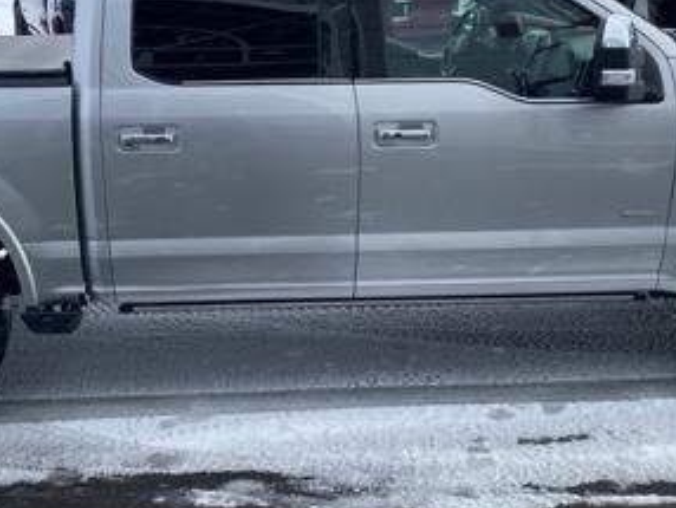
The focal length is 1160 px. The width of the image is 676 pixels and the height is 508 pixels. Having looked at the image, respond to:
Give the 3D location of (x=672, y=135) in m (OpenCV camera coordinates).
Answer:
(1.28, -0.46, 4.61)

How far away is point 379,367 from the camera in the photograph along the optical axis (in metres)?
5.19

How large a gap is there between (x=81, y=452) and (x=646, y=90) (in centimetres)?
257

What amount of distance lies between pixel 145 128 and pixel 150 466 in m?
1.25

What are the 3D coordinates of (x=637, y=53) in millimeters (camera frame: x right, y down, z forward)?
(1144, -779, 4556)

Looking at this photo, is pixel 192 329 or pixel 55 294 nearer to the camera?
pixel 55 294

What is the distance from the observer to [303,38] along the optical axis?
14.5ft

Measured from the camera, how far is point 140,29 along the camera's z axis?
432cm

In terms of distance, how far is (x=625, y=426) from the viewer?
466cm

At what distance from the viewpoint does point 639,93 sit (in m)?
4.55

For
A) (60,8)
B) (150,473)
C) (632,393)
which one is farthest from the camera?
(60,8)

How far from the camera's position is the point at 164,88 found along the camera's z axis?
14.1 ft

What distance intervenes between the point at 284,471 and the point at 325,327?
1.50m

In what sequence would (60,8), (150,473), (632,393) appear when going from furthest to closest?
(60,8), (632,393), (150,473)

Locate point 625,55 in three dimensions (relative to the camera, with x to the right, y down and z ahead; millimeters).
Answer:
(1062, -744, 4400)

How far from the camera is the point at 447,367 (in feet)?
17.1

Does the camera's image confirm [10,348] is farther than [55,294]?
Yes

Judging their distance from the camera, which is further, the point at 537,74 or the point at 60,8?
the point at 60,8

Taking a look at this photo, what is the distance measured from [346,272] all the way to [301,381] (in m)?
0.67

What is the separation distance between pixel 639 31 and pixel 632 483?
1734 mm

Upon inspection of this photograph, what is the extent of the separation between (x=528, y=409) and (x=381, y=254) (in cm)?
87

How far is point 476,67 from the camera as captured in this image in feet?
15.0

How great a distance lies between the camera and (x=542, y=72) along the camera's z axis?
15.1ft
